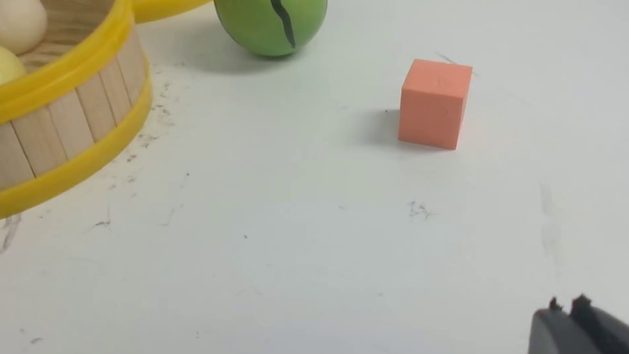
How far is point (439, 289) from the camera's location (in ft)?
0.85

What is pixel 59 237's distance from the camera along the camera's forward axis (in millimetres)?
300

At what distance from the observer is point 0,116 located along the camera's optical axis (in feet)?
0.93

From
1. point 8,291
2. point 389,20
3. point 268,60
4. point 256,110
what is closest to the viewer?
point 8,291

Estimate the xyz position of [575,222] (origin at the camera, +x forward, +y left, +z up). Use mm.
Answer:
(283, -124, -22)

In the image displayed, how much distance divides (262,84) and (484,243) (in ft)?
0.61

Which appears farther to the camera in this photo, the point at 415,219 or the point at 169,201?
the point at 169,201

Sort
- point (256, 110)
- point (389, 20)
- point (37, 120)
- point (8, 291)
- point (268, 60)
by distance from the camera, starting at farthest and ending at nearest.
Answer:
point (389, 20)
point (268, 60)
point (256, 110)
point (37, 120)
point (8, 291)

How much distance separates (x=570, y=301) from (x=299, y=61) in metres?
0.24

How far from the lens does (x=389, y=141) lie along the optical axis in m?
0.34

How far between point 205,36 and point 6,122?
189mm

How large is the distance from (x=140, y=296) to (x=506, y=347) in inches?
6.20

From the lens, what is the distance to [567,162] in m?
0.32

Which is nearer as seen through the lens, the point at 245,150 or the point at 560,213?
the point at 560,213

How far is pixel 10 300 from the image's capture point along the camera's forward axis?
0.27 meters

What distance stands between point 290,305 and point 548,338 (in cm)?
17.1

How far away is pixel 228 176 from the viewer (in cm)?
32.8

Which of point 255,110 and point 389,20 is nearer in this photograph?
point 255,110

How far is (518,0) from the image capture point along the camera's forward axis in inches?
18.21

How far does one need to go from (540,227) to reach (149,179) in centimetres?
20.3

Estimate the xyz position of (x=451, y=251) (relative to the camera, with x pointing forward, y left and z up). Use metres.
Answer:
(0.275, -0.063, -0.034)

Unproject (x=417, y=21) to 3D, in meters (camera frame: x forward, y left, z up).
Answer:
(0.447, -0.075, 0.114)

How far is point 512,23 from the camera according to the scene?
43.5 cm
